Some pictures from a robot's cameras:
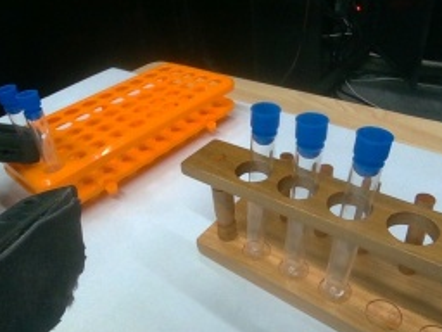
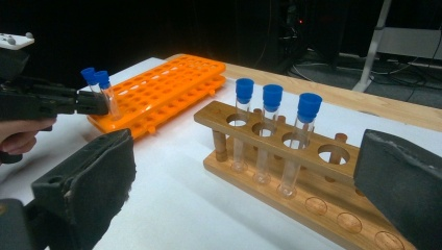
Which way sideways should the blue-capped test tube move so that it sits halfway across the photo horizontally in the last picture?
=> left
